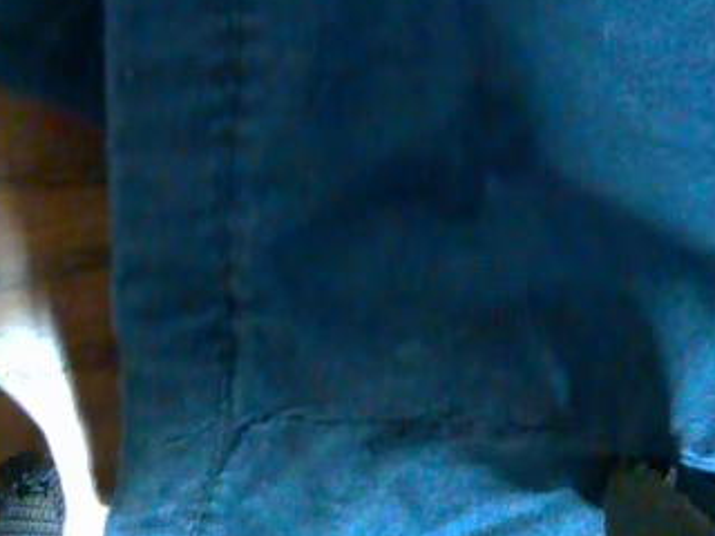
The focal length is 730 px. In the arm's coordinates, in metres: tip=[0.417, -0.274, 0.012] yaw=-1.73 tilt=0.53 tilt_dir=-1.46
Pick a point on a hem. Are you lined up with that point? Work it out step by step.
Hem: at (289, 476)
Where the gripper would land: (329, 485)
Gap right in the image ≈ -0.006 m
Gap up in the image ≈ 0.004 m
Image right, in the arm's axes = (cos(yaw), sin(yaw)) = (cos(-1.73), sin(-1.73)) = (-0.159, -0.987)
Image up, in the arm's axes = (-sin(yaw), cos(yaw)) = (0.987, -0.159)
Move = gap right * image right + gap up * image up = -0.006 * (-0.159, -0.987) + 0.004 * (0.987, -0.159) = (0.005, 0.005) m
Target = tip + move = (0.417, -0.274) + (0.005, 0.005) = (0.422, -0.269) m
Length of the move = sqrt(0.005^2 + 0.005^2) = 0.007 m
Lined up (within 0.02 m)? 0.007 < 0.02, so yes
